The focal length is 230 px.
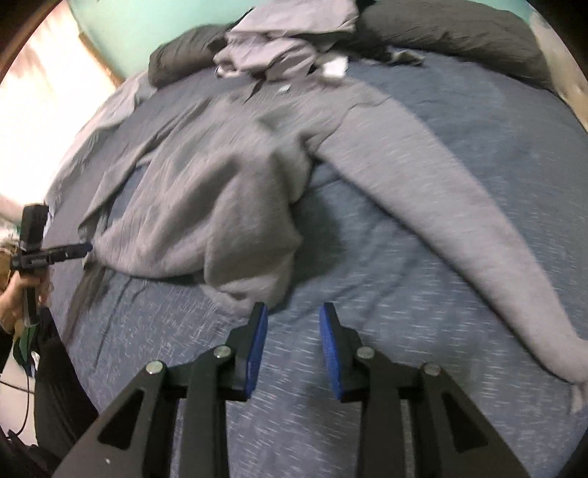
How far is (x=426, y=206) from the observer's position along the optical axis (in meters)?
0.179

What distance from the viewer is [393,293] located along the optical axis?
0.186 meters

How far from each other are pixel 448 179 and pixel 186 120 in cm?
52.1

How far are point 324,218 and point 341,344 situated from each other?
6.69 inches

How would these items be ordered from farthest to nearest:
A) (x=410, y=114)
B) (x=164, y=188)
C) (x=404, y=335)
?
(x=164, y=188)
(x=410, y=114)
(x=404, y=335)

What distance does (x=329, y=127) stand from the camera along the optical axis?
255mm

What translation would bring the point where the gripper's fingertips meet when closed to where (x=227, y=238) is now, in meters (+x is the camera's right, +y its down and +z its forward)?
(-0.051, -0.047, 0.036)

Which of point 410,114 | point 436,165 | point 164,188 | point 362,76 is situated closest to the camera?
point 436,165

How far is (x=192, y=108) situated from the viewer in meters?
0.429

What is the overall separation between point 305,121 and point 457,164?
0.202 metres

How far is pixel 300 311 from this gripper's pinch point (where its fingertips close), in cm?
7.5

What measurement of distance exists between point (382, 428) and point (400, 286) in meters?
0.163

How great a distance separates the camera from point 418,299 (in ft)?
0.578

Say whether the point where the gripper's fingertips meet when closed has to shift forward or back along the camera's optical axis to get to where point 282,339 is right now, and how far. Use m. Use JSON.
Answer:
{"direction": "forward", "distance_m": 0.065}

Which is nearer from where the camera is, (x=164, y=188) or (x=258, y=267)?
(x=258, y=267)

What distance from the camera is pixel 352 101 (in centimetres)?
28.0

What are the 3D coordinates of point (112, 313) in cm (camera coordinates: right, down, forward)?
(-28.4, 9.6, 26.1)

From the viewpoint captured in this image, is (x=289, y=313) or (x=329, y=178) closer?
(x=289, y=313)

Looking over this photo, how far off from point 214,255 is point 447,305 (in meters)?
0.202

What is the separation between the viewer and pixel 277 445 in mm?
142

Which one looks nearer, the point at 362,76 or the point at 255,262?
the point at 255,262

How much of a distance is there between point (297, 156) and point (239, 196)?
0.106 meters

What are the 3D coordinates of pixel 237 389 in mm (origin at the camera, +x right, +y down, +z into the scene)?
(-19, 45, 64)

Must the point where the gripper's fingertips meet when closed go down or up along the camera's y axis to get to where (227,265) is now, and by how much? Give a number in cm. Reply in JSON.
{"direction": "up", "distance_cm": 2.6}

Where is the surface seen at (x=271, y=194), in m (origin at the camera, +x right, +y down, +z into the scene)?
(-0.018, -0.046, 0.177)

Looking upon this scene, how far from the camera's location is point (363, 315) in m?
0.184

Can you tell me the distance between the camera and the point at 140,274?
0.273m
